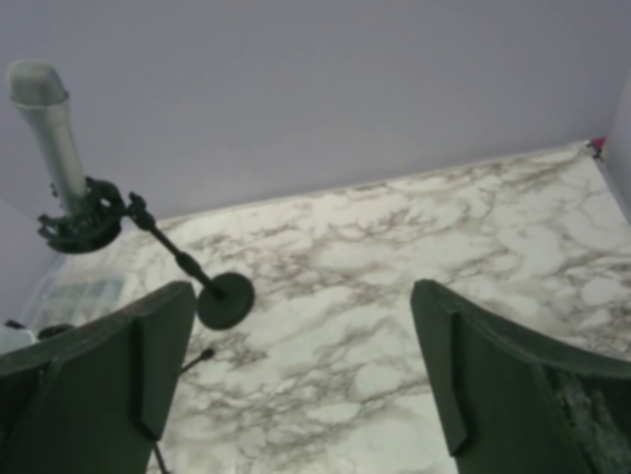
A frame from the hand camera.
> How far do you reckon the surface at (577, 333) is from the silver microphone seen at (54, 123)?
66 cm
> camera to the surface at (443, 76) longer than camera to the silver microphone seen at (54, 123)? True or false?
True
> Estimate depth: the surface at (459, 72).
58 cm
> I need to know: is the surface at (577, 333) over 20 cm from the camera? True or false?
True
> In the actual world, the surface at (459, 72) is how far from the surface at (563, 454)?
62 cm
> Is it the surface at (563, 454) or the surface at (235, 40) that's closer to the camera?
The surface at (563, 454)
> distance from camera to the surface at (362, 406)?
52 cm
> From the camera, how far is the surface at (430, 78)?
59 cm
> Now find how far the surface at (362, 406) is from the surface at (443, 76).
50 cm
